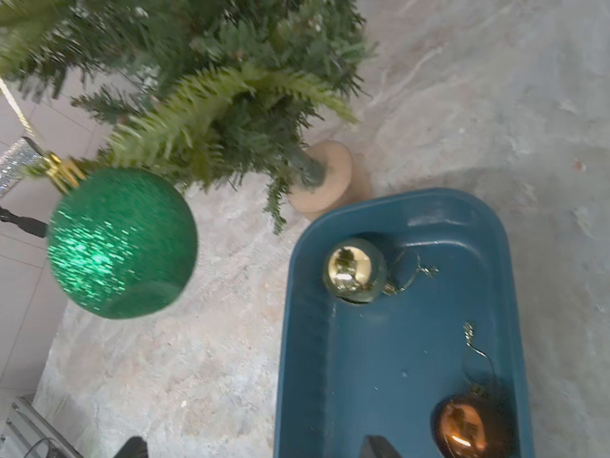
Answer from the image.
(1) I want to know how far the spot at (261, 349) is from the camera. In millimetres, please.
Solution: 396 mm.
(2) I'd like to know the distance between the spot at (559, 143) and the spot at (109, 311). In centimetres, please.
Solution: 35.1 cm.
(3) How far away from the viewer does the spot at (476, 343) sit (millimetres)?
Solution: 296 mm.
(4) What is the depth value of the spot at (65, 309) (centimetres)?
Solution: 65.9 cm.
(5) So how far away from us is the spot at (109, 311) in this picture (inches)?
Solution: 4.8 in.
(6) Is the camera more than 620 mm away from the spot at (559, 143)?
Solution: No.
